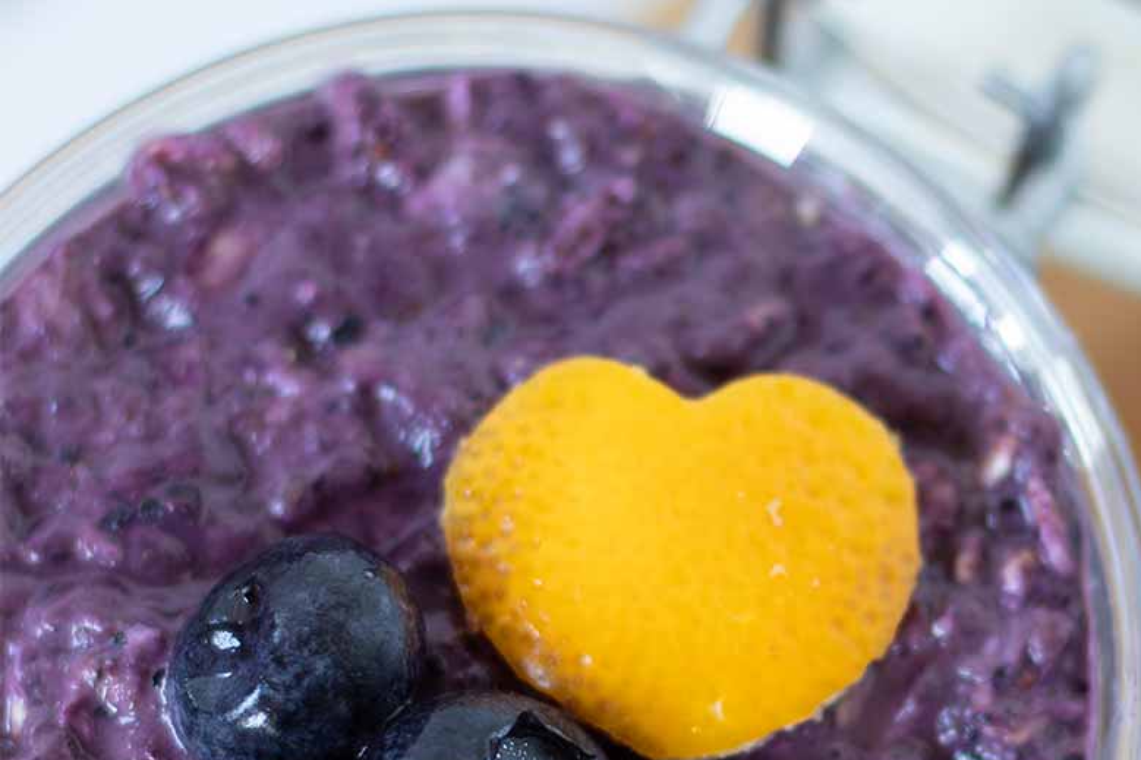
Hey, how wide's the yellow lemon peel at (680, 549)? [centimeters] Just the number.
2.9
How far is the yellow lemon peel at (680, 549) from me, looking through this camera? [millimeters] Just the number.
209
